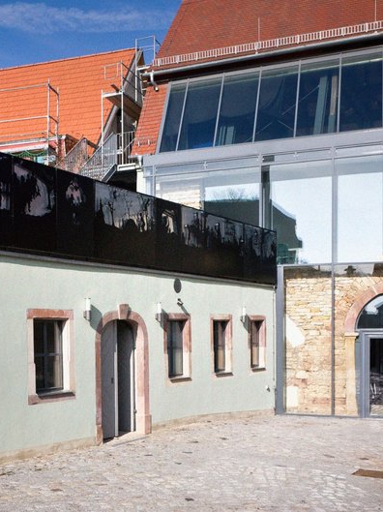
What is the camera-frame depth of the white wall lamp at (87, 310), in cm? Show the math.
Opposite edges: (88, 297), (86, 321)
Real size across the view ~ 37.1 cm
Apparent size = sqrt((88 - 86)**2 + (321 - 297)**2) = 24 px
Focal length ~ 750 px
Distance = focal length * real size / apparent size = 750 * 37.1 / 24 = 1159.4 cm
